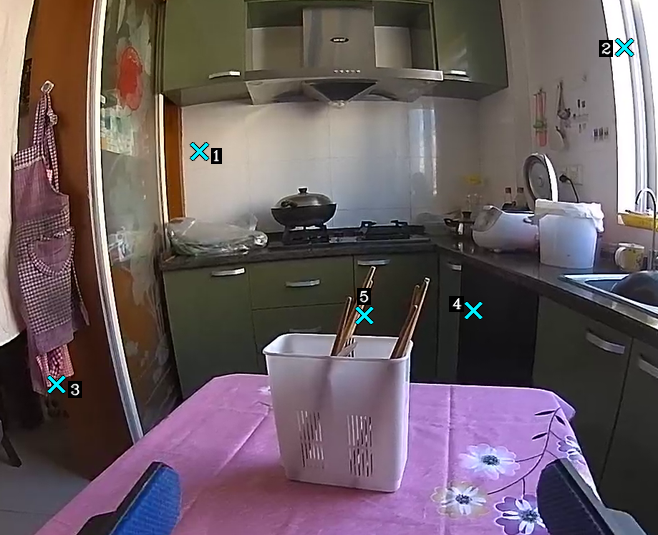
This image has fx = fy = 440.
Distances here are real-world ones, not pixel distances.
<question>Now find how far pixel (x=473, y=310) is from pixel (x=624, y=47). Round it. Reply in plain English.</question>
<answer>Somewhere around 4ft.</answer>
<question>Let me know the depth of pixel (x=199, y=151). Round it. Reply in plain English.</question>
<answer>The depth is 8ft.</answer>
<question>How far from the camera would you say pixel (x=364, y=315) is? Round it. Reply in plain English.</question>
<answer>The camera is 7ft from pixel (x=364, y=315).</answer>
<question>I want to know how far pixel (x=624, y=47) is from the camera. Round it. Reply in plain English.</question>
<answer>Approximately 4ft.</answer>
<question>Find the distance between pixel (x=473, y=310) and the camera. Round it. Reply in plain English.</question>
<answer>5ft, roughly.</answer>
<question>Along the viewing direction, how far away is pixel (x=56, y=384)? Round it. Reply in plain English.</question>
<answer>It's roughly 5ft from the lens.</answer>
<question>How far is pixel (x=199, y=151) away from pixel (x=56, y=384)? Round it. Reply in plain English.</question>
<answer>My estimate is 5ft.</answer>
